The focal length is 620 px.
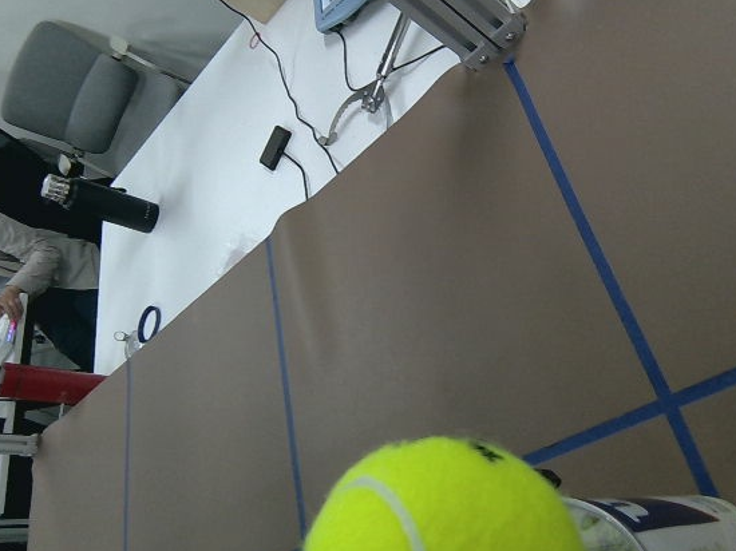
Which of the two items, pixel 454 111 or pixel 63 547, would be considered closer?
pixel 454 111

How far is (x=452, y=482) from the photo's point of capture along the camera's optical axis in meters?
0.137

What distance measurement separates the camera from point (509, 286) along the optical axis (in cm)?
53.7

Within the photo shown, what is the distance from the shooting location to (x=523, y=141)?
56.1cm

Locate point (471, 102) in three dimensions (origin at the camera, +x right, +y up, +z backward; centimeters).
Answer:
(10.5, 17.6, -62.1)

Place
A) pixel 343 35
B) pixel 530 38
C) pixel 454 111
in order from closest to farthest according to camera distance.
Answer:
pixel 530 38 < pixel 454 111 < pixel 343 35

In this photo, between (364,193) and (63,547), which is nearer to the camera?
(364,193)

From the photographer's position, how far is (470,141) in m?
0.610

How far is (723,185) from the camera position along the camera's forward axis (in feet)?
1.390

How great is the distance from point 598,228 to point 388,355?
244mm

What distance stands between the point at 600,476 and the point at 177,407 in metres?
0.646

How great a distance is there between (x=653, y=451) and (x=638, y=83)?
286mm

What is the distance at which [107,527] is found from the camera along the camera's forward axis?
97.9 centimetres

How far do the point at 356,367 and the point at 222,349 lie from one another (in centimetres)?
27.4

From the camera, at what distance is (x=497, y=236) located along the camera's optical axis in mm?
558

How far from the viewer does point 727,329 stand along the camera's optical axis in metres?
0.401

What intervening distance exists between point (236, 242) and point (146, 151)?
608 millimetres

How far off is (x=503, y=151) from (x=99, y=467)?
86.3cm

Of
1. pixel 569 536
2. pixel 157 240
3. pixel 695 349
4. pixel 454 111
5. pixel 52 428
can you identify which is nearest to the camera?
pixel 569 536

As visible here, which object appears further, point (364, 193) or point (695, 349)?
point (364, 193)

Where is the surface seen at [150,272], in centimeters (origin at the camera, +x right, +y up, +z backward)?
(-47.3, 0.8, -136.4)

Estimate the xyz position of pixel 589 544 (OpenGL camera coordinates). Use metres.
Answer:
(0.086, -0.105, -0.240)

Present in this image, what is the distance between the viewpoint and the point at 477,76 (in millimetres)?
622
